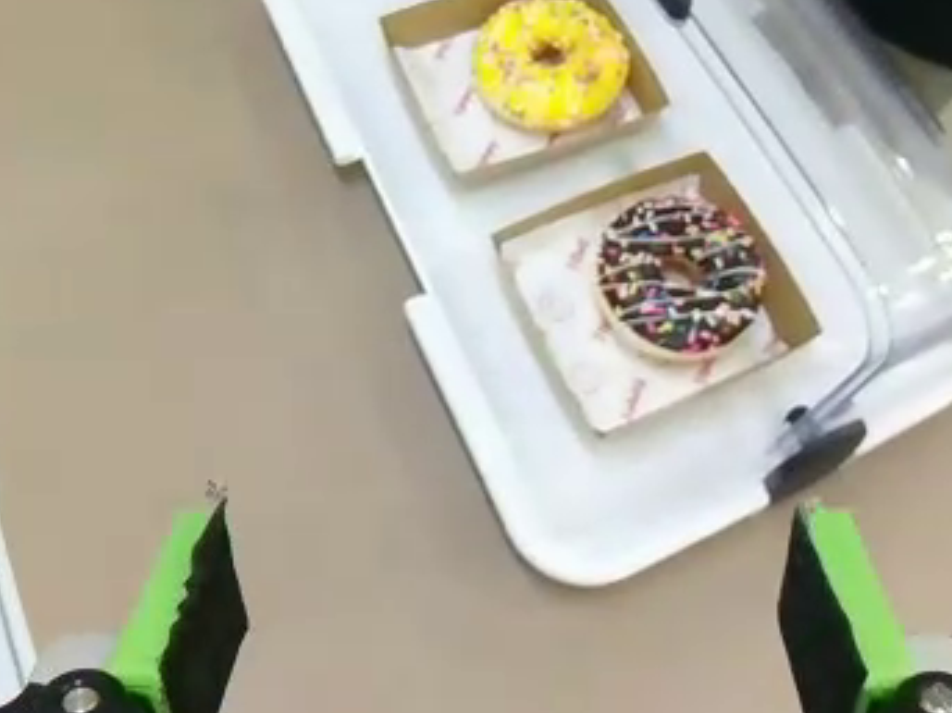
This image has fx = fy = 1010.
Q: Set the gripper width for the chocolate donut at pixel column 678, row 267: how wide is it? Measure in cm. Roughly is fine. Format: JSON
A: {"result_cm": 9}
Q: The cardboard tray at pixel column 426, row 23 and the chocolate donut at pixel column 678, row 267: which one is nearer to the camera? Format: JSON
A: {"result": "chocolate donut"}
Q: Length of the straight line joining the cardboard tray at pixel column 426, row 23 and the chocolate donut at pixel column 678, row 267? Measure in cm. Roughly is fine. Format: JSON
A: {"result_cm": 23}
